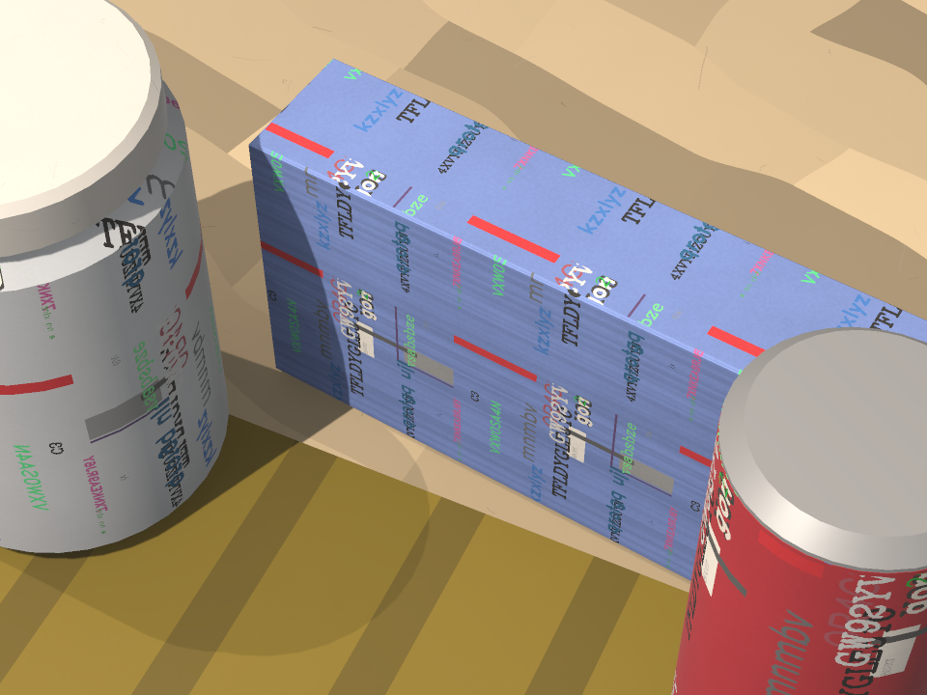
<question>I want to know how far the spot at (386,74) is from the camera. Reply in plain English.</question>
<answer>The spot at (386,74) sits 58.8cm from the camera.</answer>
<question>How far into the scene is the box at (519,305), counting from the camera? Reply in plain English.</question>
<answer>Looking through the camera, the box at (519,305) is about 43.2cm away.</answer>
<question>Distance of the spot at (546,219) from camera < 20cm?</question>
<answer>No</answer>
<question>From this vantage point, how far off is the spot at (47,244)? Reply in plain English.</question>
<answer>The camera's distance to the spot at (47,244) comes out to 39.3cm.</answer>
<question>Along the viewing direction, how far away is the spot at (369,109)? Reply in plain English.</question>
<answer>The depth of the spot at (369,109) is 45.5cm.</answer>
<question>Could you check which is nearer to the camera, the spot at (156,433) or the spot at (573,3)? Reply in plain English.</question>
<answer>Looking at the spot at (156,433) and the spot at (573,3), the camera sits closer to the spot at (156,433).</answer>
<question>Tell me the distance from the viewpoint to the spot at (471,361). Reply in plain English.</question>
<answer>The scene depth at the spot at (471,361) is 45.9cm.</answer>
